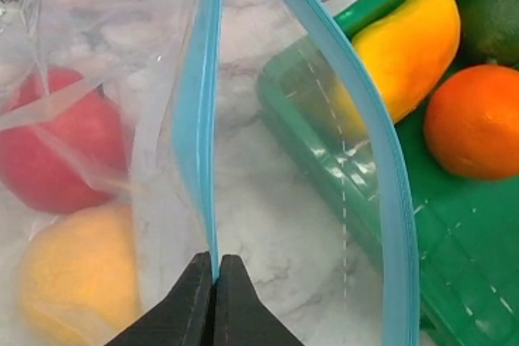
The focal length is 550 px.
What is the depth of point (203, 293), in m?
0.11
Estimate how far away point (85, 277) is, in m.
0.27
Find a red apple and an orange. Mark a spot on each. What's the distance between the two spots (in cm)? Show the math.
Red apple: at (34, 169), depth ≈ 28.9 cm
Orange: at (487, 125), depth ≈ 32.4 cm
Difference across the image ≈ 25.5 cm
Depth difference = 32.4 - 28.9 = 3.5 cm
Total distance = √(difference across the image² + depth difference²) = √(25.5² + 3.5²) = 25.7 cm
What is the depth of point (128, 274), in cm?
27.3
